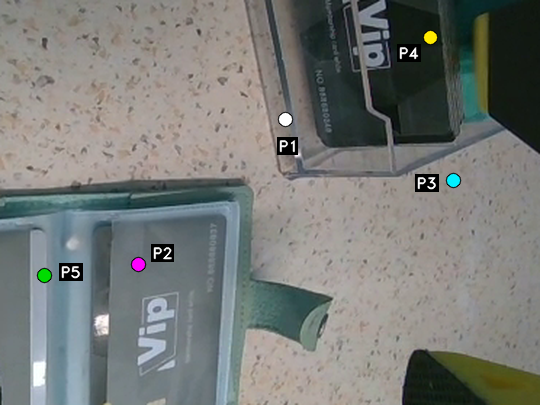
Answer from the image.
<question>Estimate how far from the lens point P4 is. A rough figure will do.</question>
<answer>21 cm</answer>
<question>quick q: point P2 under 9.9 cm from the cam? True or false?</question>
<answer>False</answer>
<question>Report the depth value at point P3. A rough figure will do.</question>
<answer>34 cm</answer>
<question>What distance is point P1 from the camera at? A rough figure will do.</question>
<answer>24 cm</answer>
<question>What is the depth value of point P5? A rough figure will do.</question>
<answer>17 cm</answer>
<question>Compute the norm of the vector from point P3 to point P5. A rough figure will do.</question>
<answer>24 cm</answer>
